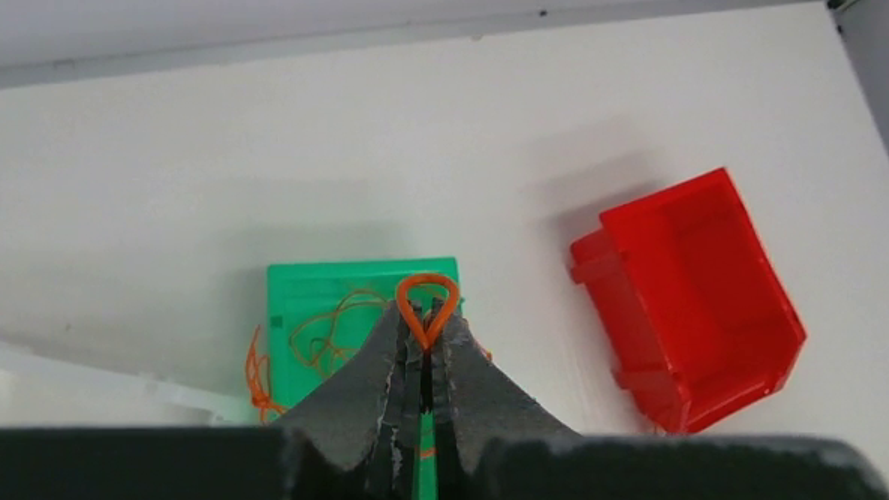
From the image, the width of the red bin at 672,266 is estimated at 13.0 cm.
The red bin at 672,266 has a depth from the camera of 54.8 cm.
